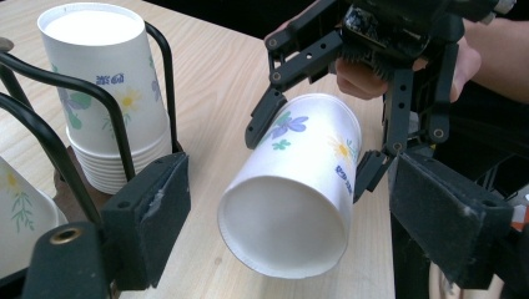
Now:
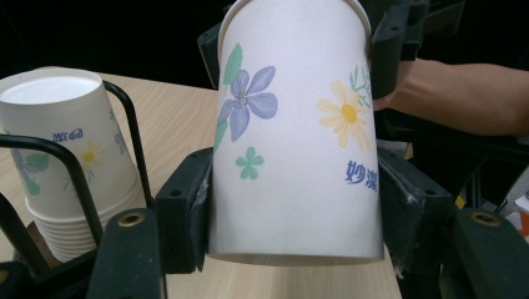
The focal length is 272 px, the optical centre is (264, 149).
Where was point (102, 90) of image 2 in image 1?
[144, 35]
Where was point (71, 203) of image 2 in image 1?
[109, 142]
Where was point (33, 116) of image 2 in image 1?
[79, 56]
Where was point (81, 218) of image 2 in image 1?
[117, 156]
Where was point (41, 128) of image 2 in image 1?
[86, 69]
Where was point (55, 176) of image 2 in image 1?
[96, 115]
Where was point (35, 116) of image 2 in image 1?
[81, 57]
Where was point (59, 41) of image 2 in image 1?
out of view
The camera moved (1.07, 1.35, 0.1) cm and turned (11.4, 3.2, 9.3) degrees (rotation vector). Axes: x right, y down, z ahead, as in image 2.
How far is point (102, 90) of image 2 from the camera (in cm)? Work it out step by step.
Same point in image 1: (144, 35)
Lens distortion: small
Corrected for the turn = (144, 35) rotated by (-11.4, -3.2, -9.3) degrees = (120, 113)
Shift in y = 113 - 90 = 23 px
Pixels from centre = 113 - 149 = -36 px
Depth = (focal length · move down - pixels from centre · move ahead) / shift = (272 · 1.35 - (-36) · 0.1) / 23 = (367.2 - (-3.6)) / 23 = 370.8 / 23 = 16.1 cm
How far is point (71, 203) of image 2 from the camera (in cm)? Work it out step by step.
Same point in image 1: (109, 142)
Lens distortion: small
Corrected for the turn = (109, 142) rotated by (-11.4, -3.2, -9.3) degrees = (90, 225)
Shift in y = 225 - 203 = 22 px
Pixels from centre = 225 - 149 = 76 px
Depth = (focal length · move down - pixels from centre · move ahead) / shift = (272 · 1.35 - 76 · 0.1) / 22 = (367.2 - 7.6) / 22 = 359.6 / 22 = 16.3 cm
